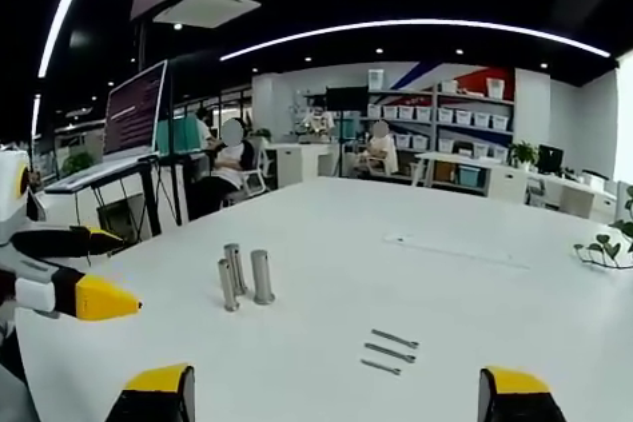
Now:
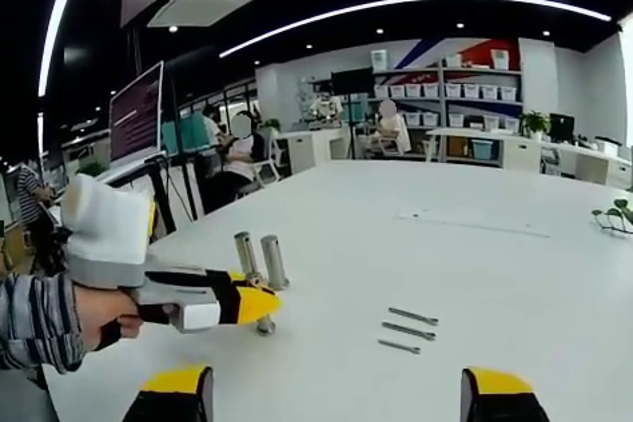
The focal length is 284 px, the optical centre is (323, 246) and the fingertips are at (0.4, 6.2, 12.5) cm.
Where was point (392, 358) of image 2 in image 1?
[374, 378]
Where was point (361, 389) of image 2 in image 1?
[343, 405]
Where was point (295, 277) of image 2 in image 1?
[280, 292]
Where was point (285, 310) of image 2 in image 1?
[268, 325]
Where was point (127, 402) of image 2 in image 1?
[110, 401]
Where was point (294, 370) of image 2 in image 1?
[275, 384]
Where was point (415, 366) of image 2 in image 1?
[397, 387]
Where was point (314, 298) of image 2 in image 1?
[297, 314]
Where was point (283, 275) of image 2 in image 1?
[270, 290]
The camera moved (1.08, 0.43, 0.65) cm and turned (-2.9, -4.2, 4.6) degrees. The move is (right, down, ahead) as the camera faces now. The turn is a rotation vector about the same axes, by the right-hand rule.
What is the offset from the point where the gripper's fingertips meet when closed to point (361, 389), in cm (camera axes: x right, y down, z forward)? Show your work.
Match in image 1: (343, 405)
Lens distortion: significant, but it mostly cancels in the depth
Without the rotation = (343, 405) rotated by (2.9, 4.2, -4.6) degrees = (375, 385)
Parallax in x = 375 - 361 = 14 px
Pixels from centre = 375 - 323 = 52 px
Depth = (focal length * move right - pixels from centre * move ahead) / parallax = (284 * 1.08 - 52 * 0.65) / 14 = (306.72 - 33.8) / 14 = 272.92 / 14 = 19.5 cm
Right of the camera ~ 2.9 cm
Down from the camera ~ 10.8 cm
Offset = (right, down, depth) - fingertips = (2.9, 10.8, 19.5) - (0.4, 6.2, 12.5) = (2.5, 4.6, 7.0) cm
Would closing now pinch that exact spot? no
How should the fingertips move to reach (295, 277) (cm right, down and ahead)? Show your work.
Match in image 1: (280, 292)
Lens distortion: small
Without the rotation = (280, 292) rotated by (2.9, 4.2, -4.6) degrees = (304, 279)
Parallax in x = 304 - 295 = 9 px, too small to triangulate
Estimated depth ~ 36.1 cm
Right of the camera = (x - centre x) * depth / focal length = (295 - 323) * 36.1 / 284 = -3.6 cm
Down from the camera = (y - centre y) * depth / focal length = (277 - 246) * 36.1 / 284 = 3.9 cm
Offset = (right, down, depth) - fingertips = (-3.6, 3.9, 36.1) - (0.4, 6.2, 12.5) = (-4.0, -2.3, 23.6) cm
Would closing now pinch that exact spot? no
